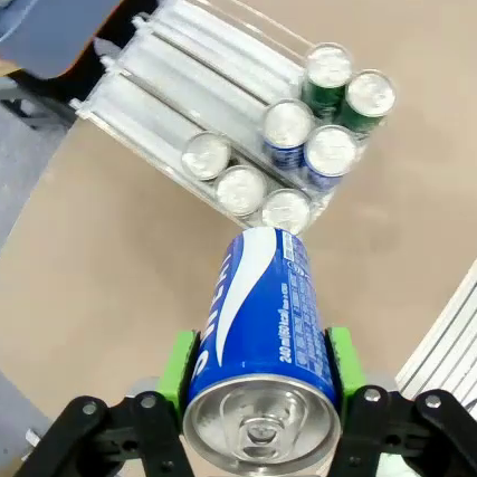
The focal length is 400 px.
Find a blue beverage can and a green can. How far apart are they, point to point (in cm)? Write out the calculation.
Blue beverage can: pixel (260, 416), depth ≈ 10.8 cm
Green can: pixel (327, 64), depth ≈ 39.0 cm
Offset in the image plane ≈ 23.0 cm
Depth offset = 39.0 - 10.8 = 28.2 cm
Total distance = √(offset in the image plane² + depth offset²) = √(23.0² + 28.2²) = 36.4 cm
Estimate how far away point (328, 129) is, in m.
0.385
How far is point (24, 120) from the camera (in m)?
1.424
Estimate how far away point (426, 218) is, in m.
0.516
